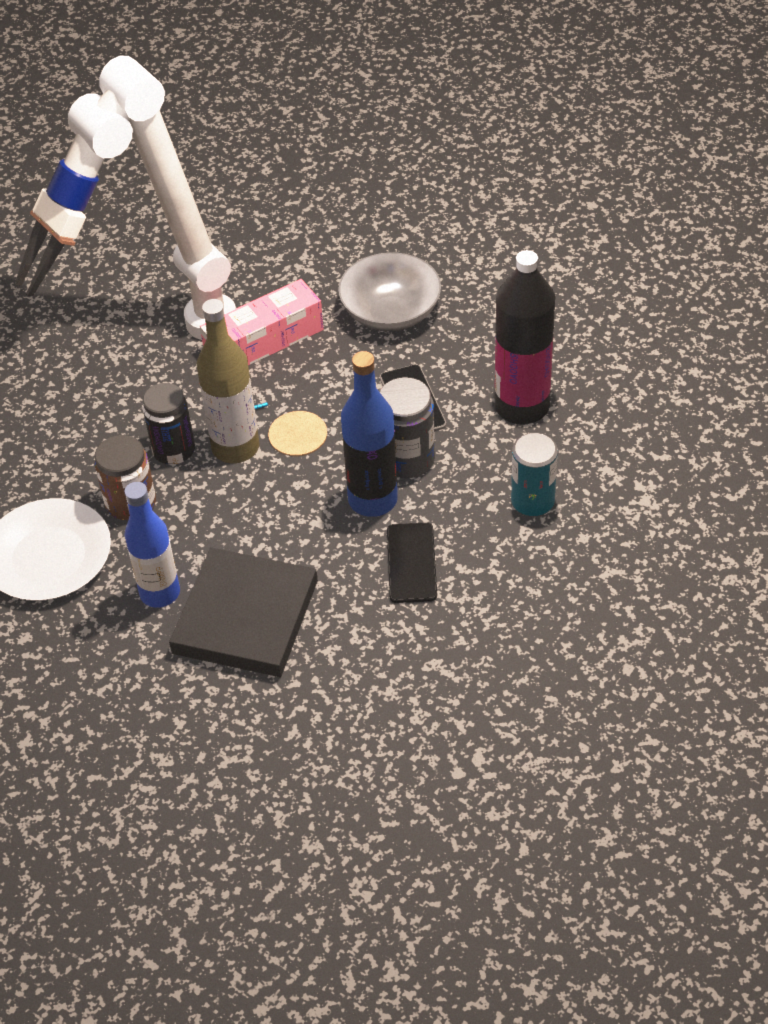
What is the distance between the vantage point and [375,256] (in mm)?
2862

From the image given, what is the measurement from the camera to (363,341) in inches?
110.81

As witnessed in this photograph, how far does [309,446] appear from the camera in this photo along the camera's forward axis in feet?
8.751

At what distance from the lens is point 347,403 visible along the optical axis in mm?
2438

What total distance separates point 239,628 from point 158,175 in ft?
2.277

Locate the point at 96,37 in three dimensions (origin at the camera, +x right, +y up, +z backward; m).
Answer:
(-0.570, 0.941, -3.382)

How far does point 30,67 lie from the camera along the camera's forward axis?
3.328m

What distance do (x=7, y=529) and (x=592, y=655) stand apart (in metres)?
0.896

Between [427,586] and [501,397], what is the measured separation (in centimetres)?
36.0

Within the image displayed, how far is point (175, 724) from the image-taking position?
2.357m

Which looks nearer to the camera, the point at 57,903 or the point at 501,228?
the point at 57,903

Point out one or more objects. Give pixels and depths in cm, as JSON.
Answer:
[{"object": "jar", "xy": [121, 470], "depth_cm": 250.3}, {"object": "phone", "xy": [411, 562], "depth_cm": 250.9}]

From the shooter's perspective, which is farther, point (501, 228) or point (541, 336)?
point (501, 228)

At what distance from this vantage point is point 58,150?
10.374 ft

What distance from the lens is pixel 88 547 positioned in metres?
2.554

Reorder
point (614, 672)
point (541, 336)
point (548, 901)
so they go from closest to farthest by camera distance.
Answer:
point (548, 901) → point (614, 672) → point (541, 336)

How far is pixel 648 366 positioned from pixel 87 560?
0.946 metres

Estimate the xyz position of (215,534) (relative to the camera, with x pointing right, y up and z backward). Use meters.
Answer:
(-0.254, -0.034, -2.568)
